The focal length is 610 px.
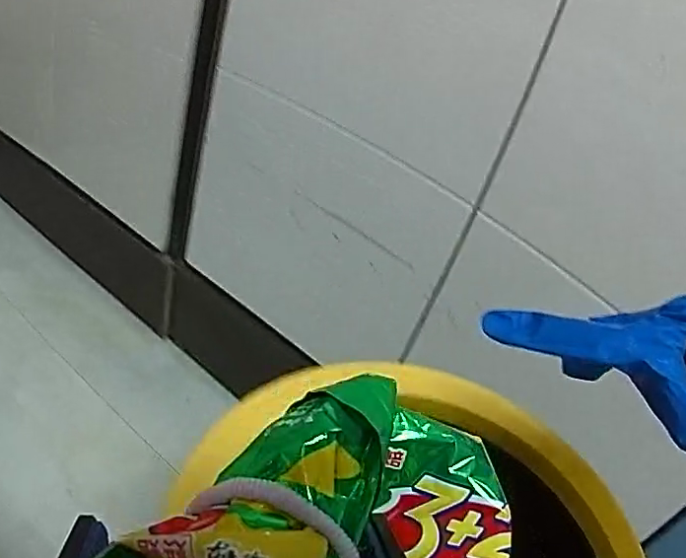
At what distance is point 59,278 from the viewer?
107.9cm

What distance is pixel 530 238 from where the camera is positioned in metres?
0.565

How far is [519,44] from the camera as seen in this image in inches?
19.75

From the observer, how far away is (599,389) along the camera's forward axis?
1.856ft

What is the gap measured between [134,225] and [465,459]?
35.18 inches

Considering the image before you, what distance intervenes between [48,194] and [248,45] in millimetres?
617

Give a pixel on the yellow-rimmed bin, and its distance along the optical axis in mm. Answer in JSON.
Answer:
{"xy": [617, 523], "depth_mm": 309}

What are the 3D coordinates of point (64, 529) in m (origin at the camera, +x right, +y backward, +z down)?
(-0.373, -0.707, 0.336)

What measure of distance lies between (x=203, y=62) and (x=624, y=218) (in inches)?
20.45

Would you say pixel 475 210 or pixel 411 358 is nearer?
pixel 475 210

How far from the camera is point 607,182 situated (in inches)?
19.63

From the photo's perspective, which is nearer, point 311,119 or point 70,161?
point 311,119

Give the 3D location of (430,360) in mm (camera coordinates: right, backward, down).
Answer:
(101, -689, 91)

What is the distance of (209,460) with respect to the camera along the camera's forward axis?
25.8 cm

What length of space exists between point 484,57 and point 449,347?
0.313 metres

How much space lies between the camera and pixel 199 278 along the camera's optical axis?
898 mm

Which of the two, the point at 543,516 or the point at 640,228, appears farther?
the point at 640,228

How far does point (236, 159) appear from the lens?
29.74 inches
